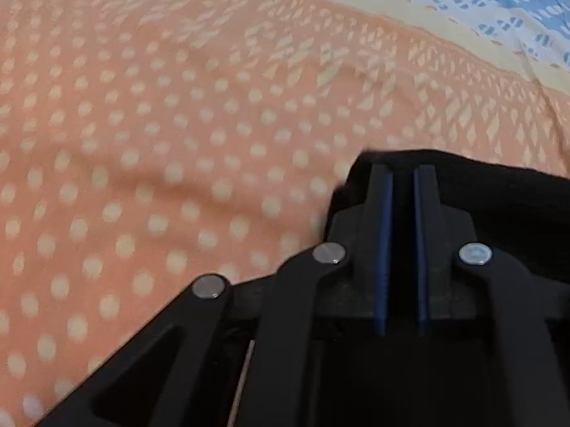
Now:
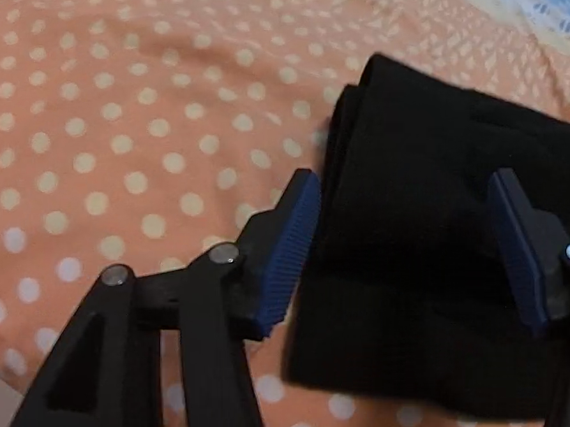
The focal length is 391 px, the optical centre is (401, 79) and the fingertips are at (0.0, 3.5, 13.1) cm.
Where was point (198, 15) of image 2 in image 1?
[168, 130]
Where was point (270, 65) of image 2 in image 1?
[250, 196]
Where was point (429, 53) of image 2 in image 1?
[427, 132]
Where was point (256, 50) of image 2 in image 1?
[234, 173]
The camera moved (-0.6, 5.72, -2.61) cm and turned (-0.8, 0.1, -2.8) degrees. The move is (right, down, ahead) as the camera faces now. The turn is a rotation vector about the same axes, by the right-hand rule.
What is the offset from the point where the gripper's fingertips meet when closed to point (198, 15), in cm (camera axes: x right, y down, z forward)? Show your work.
In image 1: (168, 130)
Lens distortion: too large to triangulate
Depth ≈ 20.8 cm
Right of the camera ≈ -12.1 cm
Down from the camera ≈ -3.8 cm
From the fingertips = (right, down, depth) − fingertips = (-12.1, -3.8, 20.8) − (0.0, 3.5, 13.1) = (-12.1, -7.3, 7.7) cm
Between the fingers? no
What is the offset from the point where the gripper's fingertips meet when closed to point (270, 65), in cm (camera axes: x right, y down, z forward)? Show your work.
In image 1: (250, 196)
Lens distortion: too large to triangulate
Depth ≈ 19.7 cm
Right of the camera ≈ -6.9 cm
Down from the camera ≈ -0.7 cm
From the fingertips = (right, down, depth) − fingertips = (-6.9, -0.7, 19.7) − (0.0, 3.5, 13.1) = (-6.9, -4.2, 6.6) cm
Between the fingers? no
